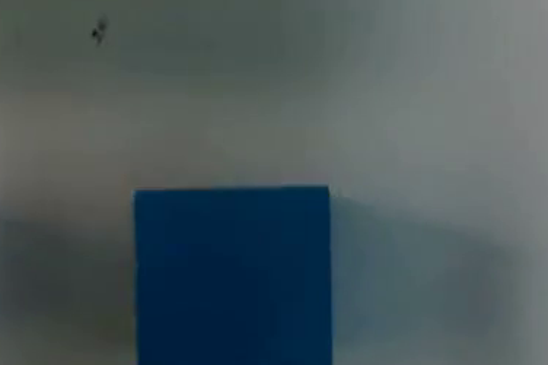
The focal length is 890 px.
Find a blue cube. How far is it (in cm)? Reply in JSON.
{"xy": [231, 283], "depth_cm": 22.4}
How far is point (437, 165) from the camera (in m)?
0.273
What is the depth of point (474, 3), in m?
0.274
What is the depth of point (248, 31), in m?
0.275
